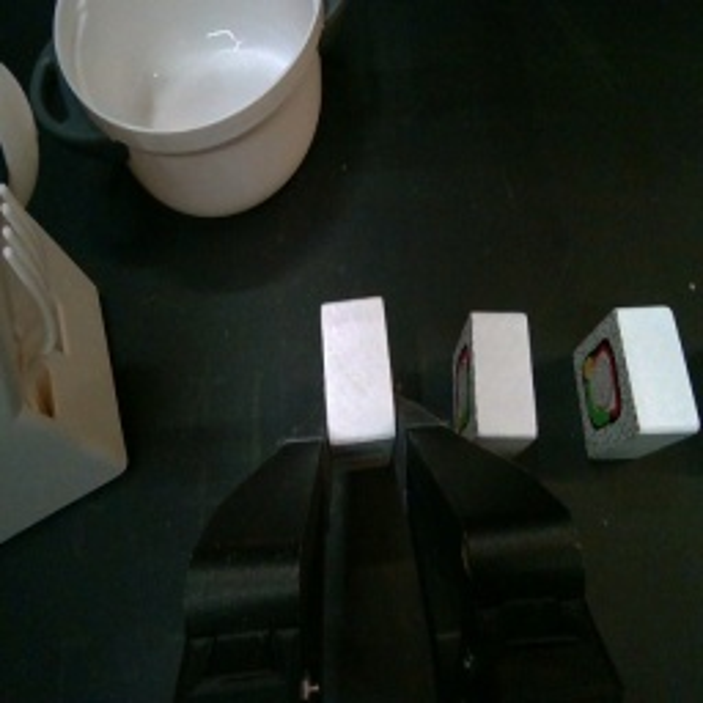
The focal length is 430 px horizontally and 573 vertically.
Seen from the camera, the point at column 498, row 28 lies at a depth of 10.9 inches.
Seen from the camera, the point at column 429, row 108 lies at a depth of 10.2 inches.
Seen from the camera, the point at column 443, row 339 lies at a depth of 8.6 inches.
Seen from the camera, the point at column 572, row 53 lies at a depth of 10.6 inches.
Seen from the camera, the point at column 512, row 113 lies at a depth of 10.1 inches.
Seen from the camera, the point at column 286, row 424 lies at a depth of 8.2 inches.
